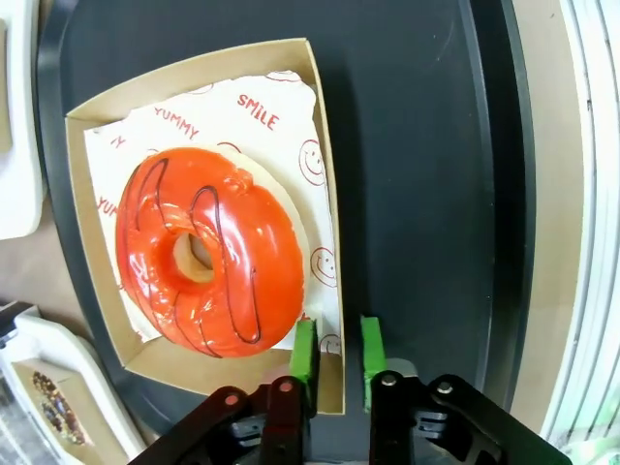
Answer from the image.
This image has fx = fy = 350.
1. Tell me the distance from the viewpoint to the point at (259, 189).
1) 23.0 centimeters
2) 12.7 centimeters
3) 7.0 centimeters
2)
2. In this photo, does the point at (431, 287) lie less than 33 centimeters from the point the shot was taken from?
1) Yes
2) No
1)
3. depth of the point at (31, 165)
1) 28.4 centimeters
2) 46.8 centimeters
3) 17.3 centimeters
3)
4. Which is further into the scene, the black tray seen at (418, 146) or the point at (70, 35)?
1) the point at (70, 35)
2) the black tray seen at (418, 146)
1)
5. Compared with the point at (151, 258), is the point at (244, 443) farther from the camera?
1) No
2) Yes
1)
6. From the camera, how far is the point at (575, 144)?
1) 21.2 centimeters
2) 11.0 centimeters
2)
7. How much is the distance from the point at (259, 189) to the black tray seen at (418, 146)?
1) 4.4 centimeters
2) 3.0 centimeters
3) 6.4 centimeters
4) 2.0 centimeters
3)
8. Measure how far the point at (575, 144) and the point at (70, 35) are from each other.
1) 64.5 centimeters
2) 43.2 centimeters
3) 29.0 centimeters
3)
